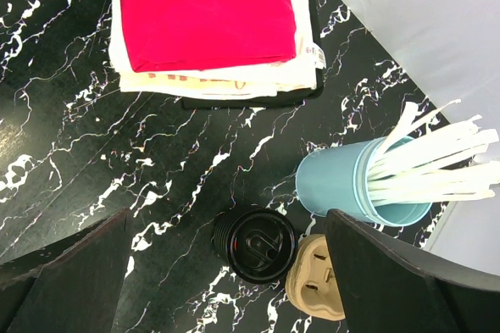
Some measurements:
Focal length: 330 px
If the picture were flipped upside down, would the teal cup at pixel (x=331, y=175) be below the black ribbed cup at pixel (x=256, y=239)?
yes
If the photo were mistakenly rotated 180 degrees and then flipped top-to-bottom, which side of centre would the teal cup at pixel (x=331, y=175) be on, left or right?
left
